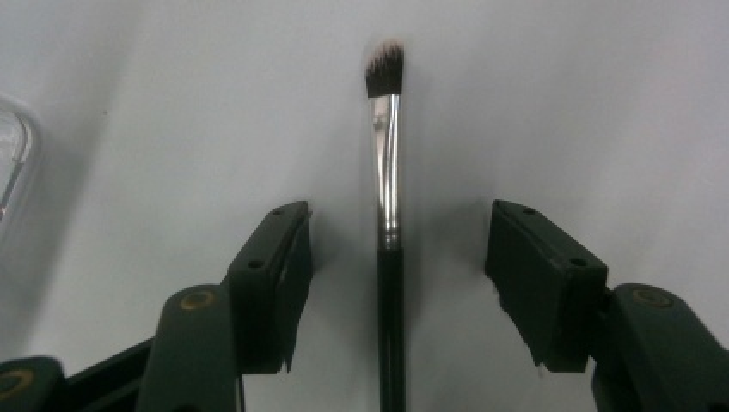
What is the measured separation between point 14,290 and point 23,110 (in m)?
0.050

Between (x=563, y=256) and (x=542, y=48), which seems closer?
(x=563, y=256)

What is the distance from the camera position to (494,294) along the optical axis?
0.351 feet

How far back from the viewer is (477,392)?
0.362 ft

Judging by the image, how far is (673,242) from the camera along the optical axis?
106 millimetres

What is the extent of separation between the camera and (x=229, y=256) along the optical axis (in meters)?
0.104

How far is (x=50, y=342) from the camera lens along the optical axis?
106 millimetres

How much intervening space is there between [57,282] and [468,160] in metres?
0.120

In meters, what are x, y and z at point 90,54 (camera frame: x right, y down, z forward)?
(-0.072, -0.040, 0.097)

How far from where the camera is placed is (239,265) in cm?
6.4

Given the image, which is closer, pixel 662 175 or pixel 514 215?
pixel 514 215

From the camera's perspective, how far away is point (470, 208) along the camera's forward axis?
0.104 meters

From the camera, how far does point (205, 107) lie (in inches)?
3.91

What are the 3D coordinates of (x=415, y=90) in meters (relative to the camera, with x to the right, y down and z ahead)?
(0.013, -0.031, 0.100)

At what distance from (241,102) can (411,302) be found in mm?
73

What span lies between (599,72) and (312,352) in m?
0.112

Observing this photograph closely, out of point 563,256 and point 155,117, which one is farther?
point 155,117

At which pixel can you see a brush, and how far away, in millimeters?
[387, 232], 103 millimeters
